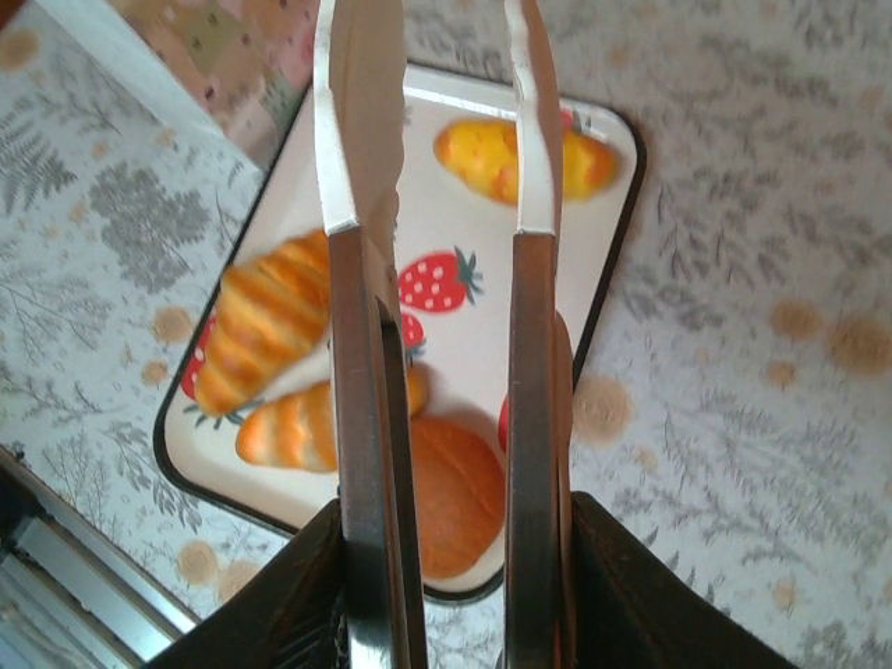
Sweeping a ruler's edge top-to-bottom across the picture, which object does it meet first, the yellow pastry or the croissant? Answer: the yellow pastry
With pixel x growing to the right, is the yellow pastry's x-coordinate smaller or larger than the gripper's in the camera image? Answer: larger
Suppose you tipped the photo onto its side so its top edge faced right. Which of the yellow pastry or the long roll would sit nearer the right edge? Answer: the yellow pastry
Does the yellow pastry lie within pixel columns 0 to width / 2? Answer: no
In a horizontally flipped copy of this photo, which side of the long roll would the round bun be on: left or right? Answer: left
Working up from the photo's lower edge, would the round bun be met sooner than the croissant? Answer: yes
